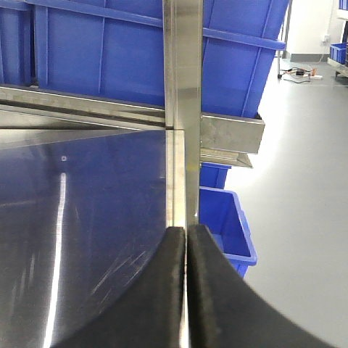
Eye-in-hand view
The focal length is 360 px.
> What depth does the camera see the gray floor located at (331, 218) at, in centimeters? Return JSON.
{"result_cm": 175.7}
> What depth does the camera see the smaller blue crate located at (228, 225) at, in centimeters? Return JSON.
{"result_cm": 127.1}
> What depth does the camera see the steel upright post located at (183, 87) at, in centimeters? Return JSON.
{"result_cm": 61.4}
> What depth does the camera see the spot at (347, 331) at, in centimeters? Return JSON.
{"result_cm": 119.0}
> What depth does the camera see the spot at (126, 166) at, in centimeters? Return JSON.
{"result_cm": 50.8}
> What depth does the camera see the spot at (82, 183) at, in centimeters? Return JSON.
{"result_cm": 46.4}
